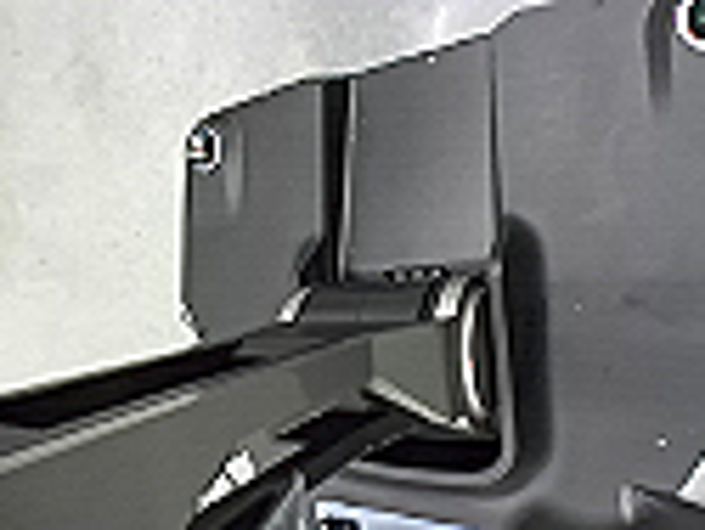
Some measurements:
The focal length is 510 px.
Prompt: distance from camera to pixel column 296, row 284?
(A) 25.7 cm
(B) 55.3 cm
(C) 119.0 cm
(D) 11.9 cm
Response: (B) 55.3 cm

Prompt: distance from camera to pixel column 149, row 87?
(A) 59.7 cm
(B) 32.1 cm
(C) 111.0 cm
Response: (C) 111.0 cm

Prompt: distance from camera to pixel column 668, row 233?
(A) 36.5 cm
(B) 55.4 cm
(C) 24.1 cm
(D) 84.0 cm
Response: (A) 36.5 cm

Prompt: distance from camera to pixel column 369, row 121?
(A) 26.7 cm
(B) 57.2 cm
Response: (B) 57.2 cm

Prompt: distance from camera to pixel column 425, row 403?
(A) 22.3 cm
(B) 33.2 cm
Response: (B) 33.2 cm

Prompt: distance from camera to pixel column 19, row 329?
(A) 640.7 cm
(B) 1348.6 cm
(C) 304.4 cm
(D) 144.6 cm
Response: (D) 144.6 cm

